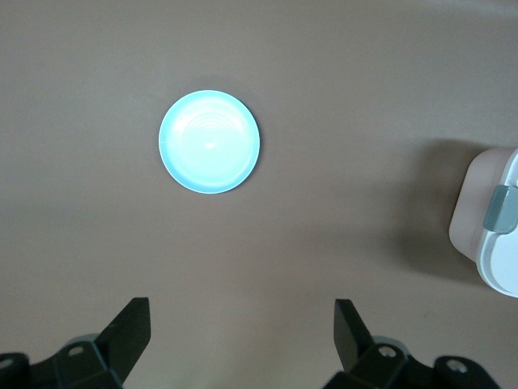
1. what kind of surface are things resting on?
they're on a plain, smooth greyish surface.
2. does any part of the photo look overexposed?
yes, the round thing's middle
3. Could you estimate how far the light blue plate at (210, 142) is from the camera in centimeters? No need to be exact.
58 cm
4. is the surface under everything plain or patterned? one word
plain
